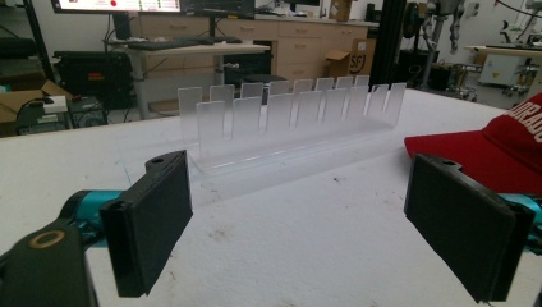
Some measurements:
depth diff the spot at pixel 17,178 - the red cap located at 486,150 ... -0.045 m
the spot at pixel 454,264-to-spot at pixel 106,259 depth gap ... 0.096 m
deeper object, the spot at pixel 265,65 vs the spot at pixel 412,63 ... the spot at pixel 412,63
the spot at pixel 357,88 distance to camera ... 0.340 m
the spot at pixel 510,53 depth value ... 1.714 m
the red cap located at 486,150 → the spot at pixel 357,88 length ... 0.154 m
